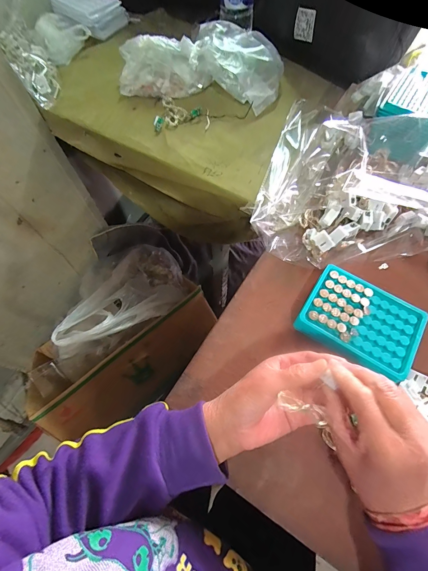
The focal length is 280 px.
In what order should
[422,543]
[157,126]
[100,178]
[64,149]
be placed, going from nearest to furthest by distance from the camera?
1. [422,543]
2. [157,126]
3. [64,149]
4. [100,178]

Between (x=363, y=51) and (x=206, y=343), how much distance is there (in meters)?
0.52

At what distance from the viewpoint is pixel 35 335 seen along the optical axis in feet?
2.45

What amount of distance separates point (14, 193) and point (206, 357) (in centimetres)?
51.8

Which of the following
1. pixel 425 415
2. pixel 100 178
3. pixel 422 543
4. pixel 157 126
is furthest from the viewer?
pixel 100 178

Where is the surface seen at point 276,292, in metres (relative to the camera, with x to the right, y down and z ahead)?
(0.088, 0.010, 0.394)

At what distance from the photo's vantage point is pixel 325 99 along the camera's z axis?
1.695 ft

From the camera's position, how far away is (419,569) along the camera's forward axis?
200 millimetres

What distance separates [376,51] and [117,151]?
461 mm

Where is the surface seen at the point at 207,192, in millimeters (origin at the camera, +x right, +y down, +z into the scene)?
(-11, -149, 447)

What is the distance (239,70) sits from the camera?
0.47 metres

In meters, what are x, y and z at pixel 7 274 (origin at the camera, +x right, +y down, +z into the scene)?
(-0.446, -0.023, 0.607)

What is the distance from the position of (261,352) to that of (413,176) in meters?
0.40

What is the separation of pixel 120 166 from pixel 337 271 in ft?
1.35

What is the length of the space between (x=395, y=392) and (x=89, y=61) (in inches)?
32.47

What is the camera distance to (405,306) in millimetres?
351

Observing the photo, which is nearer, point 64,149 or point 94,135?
point 94,135

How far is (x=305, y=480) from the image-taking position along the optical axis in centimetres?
29.4

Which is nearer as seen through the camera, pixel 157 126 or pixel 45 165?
pixel 157 126

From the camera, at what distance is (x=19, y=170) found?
55.2 cm

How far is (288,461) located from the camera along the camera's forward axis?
0.30 m

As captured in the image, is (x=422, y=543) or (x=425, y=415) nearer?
(x=422, y=543)

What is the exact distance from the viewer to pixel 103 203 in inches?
44.01
